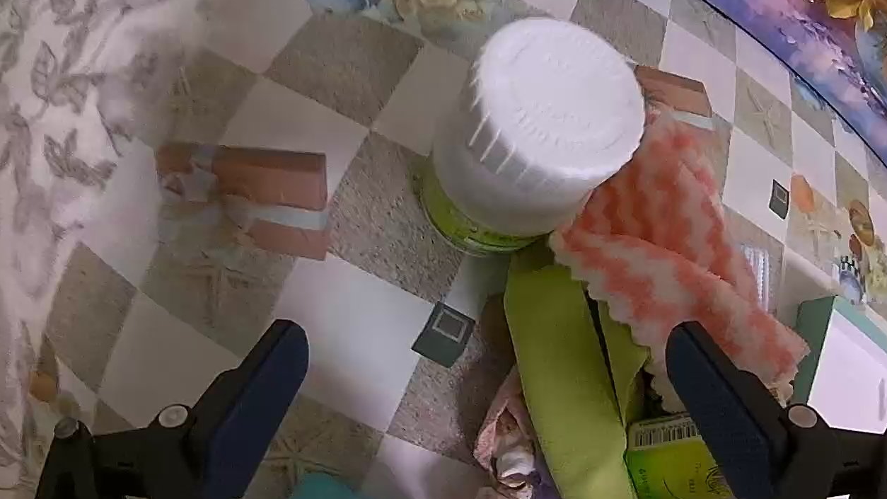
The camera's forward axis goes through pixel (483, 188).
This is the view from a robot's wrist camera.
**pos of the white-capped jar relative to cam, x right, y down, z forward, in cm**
1.5, -1.7, 10.6

